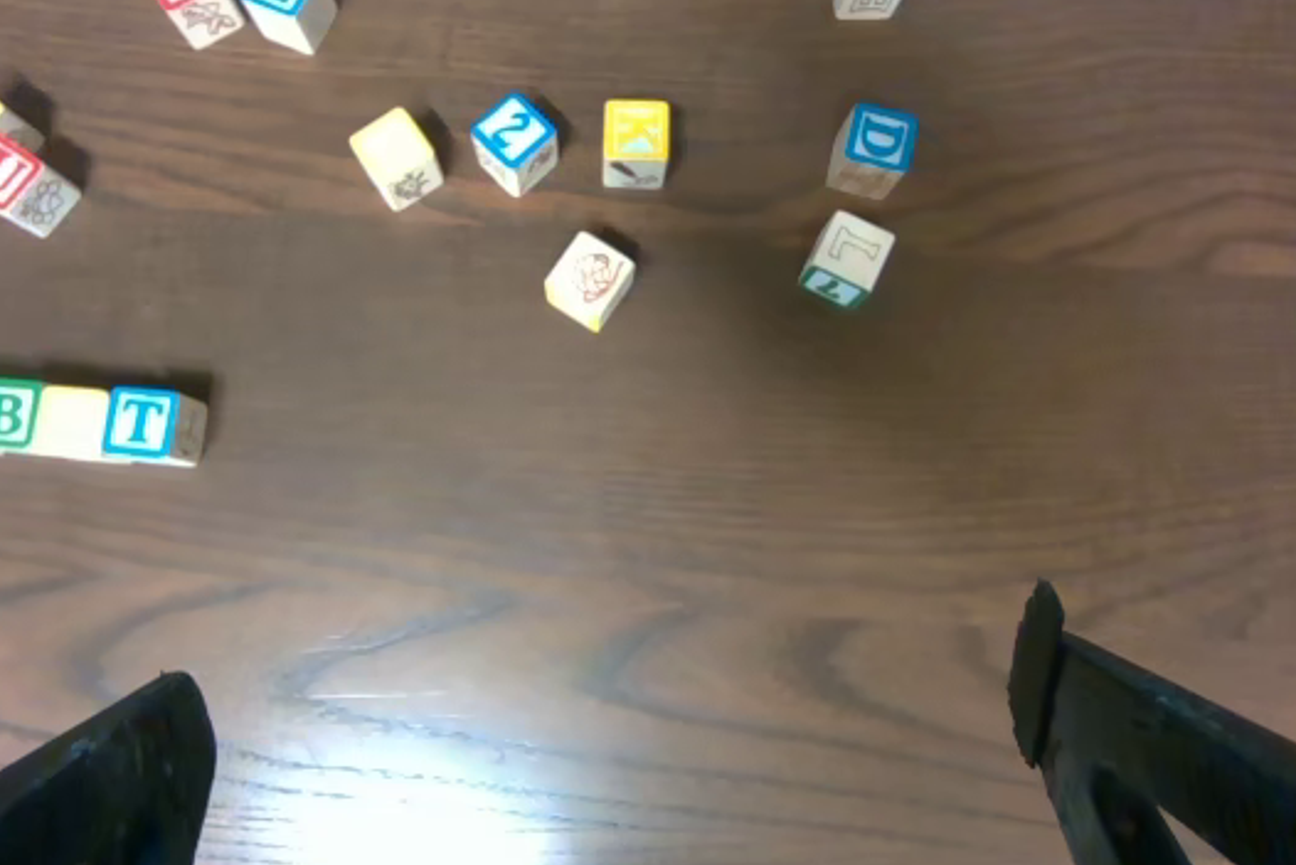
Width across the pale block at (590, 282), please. I'd put it at 32mm.
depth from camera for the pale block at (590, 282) Roughly 361mm from the viewpoint.
